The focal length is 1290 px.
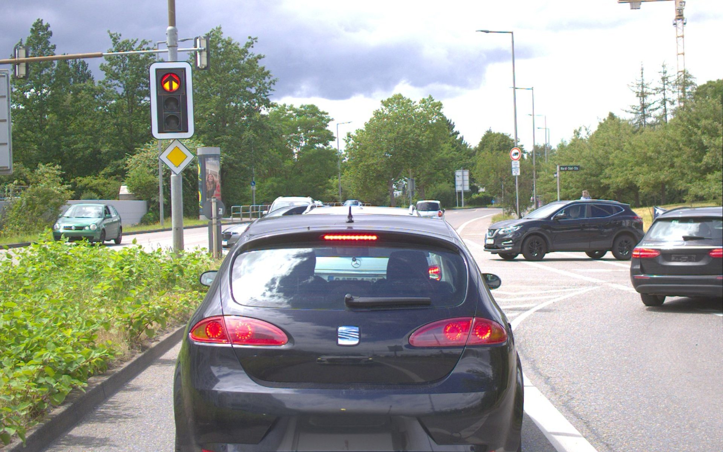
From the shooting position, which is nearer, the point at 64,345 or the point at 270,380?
the point at 270,380

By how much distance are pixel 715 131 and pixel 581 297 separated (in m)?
37.4

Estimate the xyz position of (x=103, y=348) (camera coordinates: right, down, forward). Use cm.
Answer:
(-216, 106, 1089)

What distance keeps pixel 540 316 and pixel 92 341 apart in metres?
8.36

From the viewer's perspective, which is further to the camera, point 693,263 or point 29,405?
point 693,263

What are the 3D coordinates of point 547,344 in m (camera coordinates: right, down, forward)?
(2.05, 1.33, 14.06)

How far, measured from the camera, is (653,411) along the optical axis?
965 centimetres

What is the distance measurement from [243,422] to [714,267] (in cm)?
1272

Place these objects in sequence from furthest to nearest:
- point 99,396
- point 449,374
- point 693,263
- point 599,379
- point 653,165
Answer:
1. point 653,165
2. point 693,263
3. point 599,379
4. point 99,396
5. point 449,374

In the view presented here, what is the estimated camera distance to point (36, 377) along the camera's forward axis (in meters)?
8.08

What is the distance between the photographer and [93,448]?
798cm

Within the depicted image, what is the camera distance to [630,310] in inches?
733

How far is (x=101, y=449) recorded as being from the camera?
7.96 meters

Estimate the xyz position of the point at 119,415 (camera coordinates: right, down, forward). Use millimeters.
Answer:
(-1700, 1370, 9162)

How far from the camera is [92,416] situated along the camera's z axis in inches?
352

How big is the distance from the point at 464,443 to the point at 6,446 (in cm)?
250

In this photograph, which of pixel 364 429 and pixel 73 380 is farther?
pixel 73 380

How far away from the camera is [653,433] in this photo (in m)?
8.73

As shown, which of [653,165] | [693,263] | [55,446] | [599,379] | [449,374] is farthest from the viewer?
[653,165]

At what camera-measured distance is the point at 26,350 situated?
8.77 meters

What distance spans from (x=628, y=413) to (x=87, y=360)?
155 inches

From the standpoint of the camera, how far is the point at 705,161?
56.8 metres

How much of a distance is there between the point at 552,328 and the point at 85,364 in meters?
8.22
